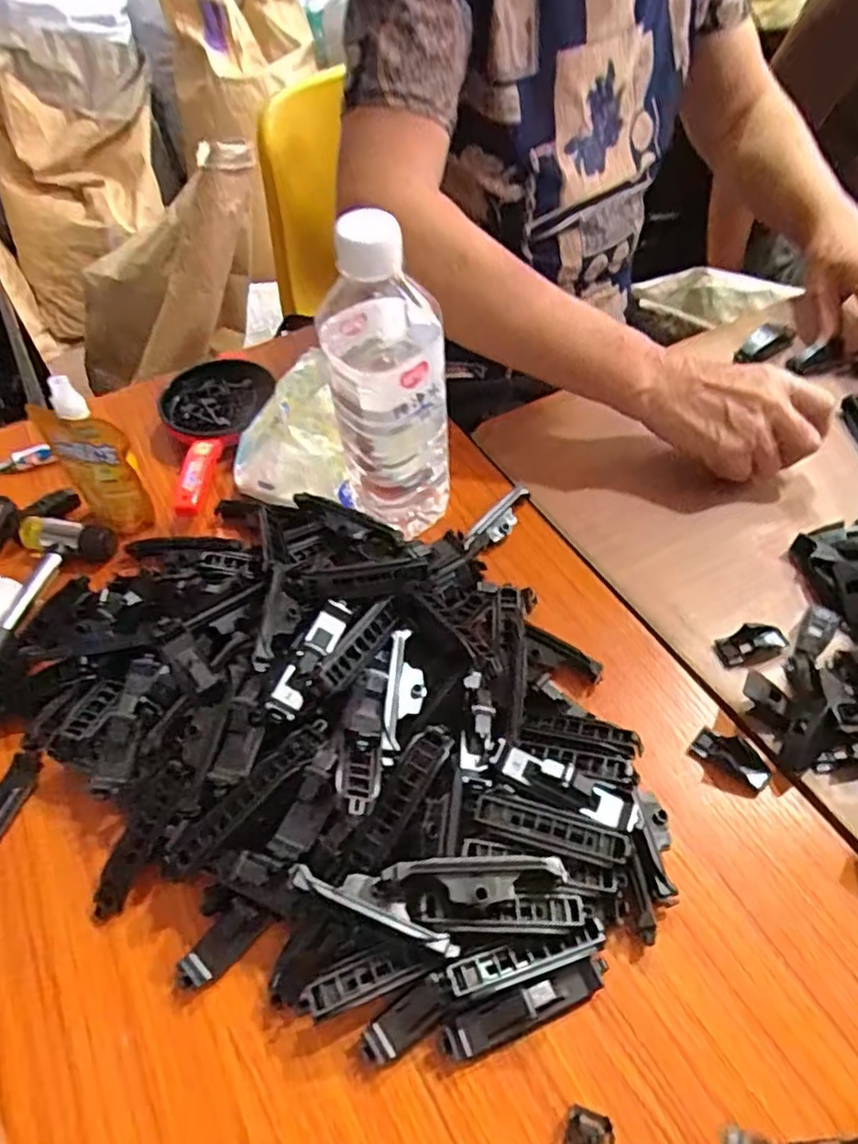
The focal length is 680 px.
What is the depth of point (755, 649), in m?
0.407
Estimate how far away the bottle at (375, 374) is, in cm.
40.7
